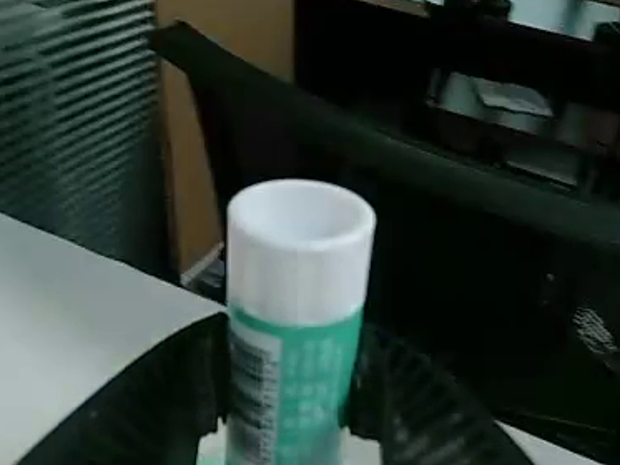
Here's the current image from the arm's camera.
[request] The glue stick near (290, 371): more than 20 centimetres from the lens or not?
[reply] No
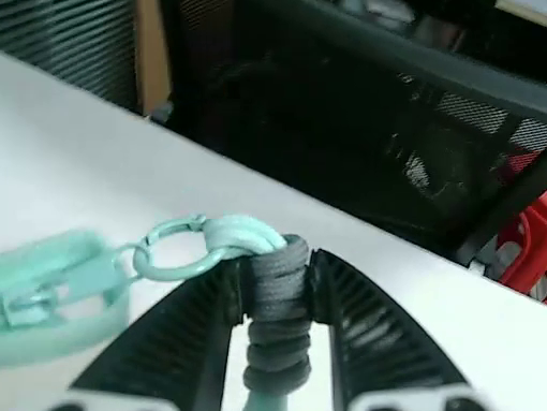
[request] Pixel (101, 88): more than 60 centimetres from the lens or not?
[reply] Yes
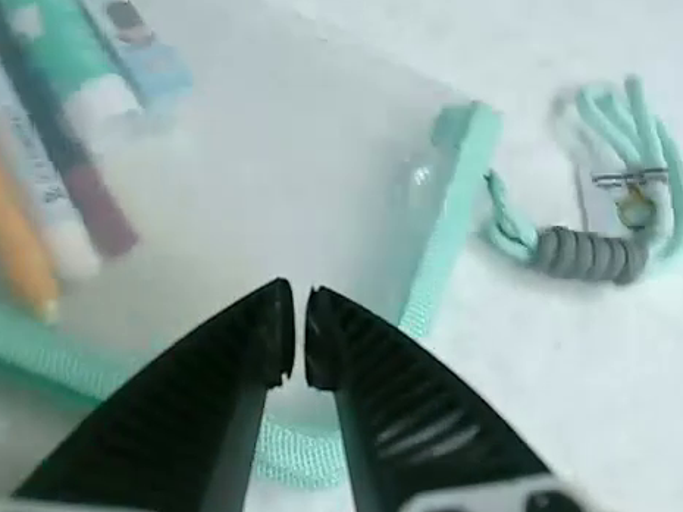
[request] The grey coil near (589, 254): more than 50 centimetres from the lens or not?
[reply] No
